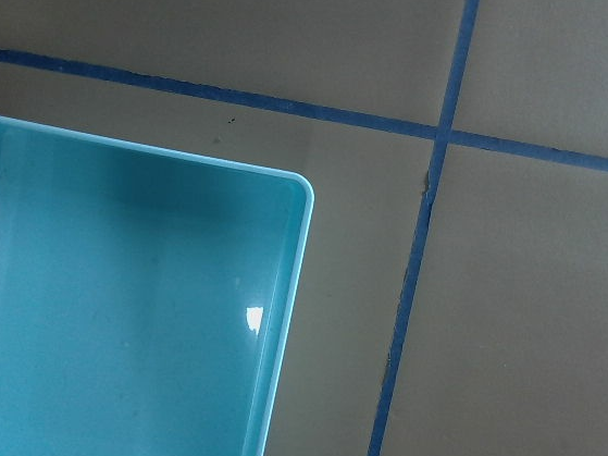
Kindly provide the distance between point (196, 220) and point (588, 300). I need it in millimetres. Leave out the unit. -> 325
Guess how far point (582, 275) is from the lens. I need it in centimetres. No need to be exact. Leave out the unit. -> 41
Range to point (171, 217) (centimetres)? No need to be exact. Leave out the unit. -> 39
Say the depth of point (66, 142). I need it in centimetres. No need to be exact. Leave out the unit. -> 38
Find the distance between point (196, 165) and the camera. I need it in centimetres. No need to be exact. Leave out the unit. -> 39
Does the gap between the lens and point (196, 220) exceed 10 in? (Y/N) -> Y
